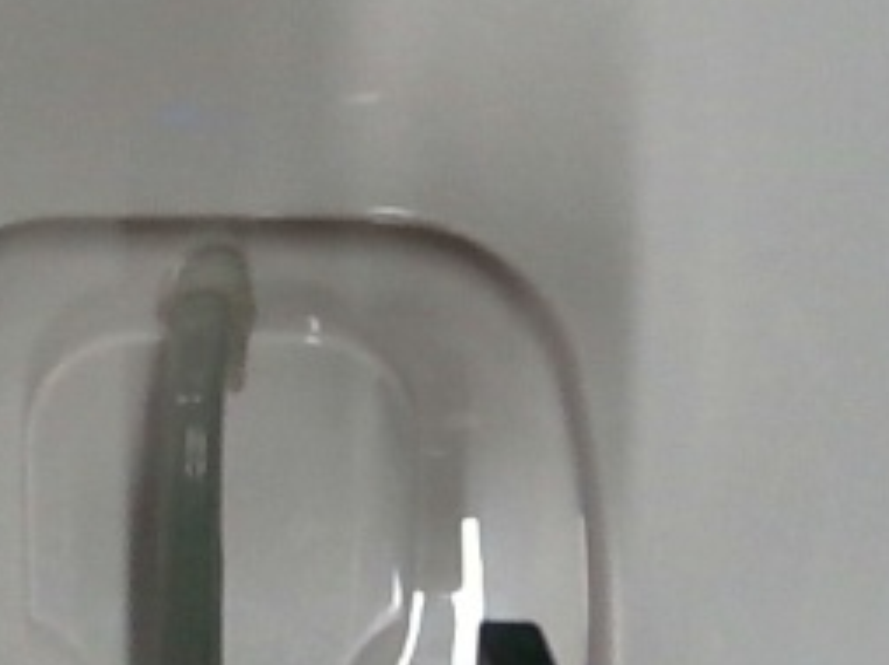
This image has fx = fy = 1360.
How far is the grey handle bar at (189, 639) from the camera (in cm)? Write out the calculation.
Physical size ~ 1.1 cm
Edge pixels: (135, 638), (223, 641)
Size in the image = sqrt((223 - 135)**2 + (641 - 638)**2) = 88 px
Distance = focal length * physical size / size in the image = 1360 * 1.1 / 88 = 17.0 cm
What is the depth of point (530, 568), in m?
0.17
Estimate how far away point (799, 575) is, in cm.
16.8
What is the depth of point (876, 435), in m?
0.17
